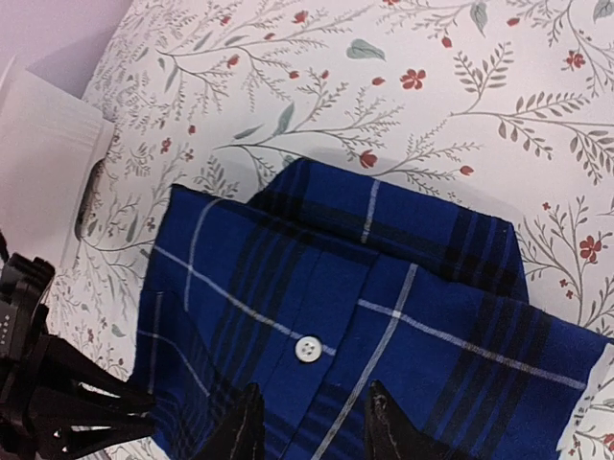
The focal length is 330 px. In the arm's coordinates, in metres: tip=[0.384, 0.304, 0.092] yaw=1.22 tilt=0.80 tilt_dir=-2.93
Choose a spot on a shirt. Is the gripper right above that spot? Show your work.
Shirt: at (384, 317)
Spot straight below the gripper: (363, 367)
Offset right in the image ≈ 0.009 m
Offset up in the image ≈ 0.022 m
Image right, in the arm's axes = (cos(yaw), sin(yaw)) = (cos(1.22), sin(1.22)) = (0.344, 0.939)
Image up, in the arm's axes = (-sin(yaw), cos(yaw)) = (-0.939, 0.344)
Move = offset right * image right + offset up * image up = 0.009 * (0.344, 0.939) + 0.022 * (-0.939, 0.344) = (-0.018, 0.016) m
Target = tip + move = (0.384, 0.304) + (-0.018, 0.016) = (0.366, 0.320) m
Distance to move = sqrt((-0.018)^2 + 0.016^2) = 0.024 m
Lined up (within 0.02 m)? 0.024 >= 0.02, so no
